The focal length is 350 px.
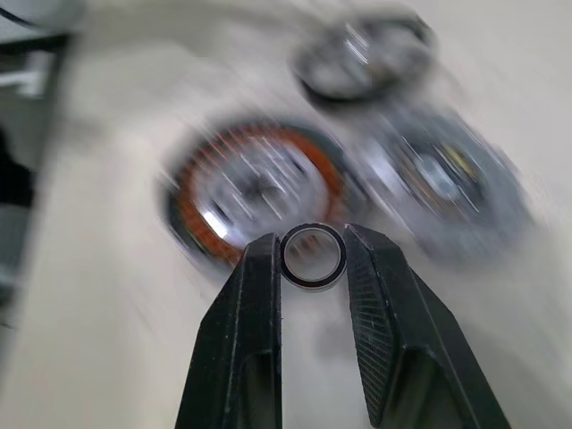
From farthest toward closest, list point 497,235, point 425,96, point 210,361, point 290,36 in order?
point 290,36
point 425,96
point 497,235
point 210,361

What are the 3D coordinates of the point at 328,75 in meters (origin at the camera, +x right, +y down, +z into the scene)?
(0.030, -0.085, 0.216)

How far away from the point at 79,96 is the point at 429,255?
248mm

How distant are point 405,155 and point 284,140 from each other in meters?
0.059

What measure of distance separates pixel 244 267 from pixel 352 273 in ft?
0.095

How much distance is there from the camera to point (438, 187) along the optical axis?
0.159 metres

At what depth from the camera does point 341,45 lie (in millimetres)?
231

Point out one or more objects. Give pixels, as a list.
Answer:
- small dark ring (313, 255)

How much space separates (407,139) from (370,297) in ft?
0.403

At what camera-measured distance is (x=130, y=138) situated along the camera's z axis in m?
0.219

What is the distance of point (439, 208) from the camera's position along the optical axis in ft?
0.506

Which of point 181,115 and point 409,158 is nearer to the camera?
point 409,158

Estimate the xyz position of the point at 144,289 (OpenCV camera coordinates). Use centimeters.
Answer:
(-6.4, 3.5, 16.6)

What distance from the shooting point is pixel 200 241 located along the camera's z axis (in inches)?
6.14

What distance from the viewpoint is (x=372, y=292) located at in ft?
0.237

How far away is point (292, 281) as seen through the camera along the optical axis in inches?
4.02

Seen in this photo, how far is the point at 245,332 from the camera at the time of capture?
0.208ft

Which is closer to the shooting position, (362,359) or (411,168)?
(362,359)
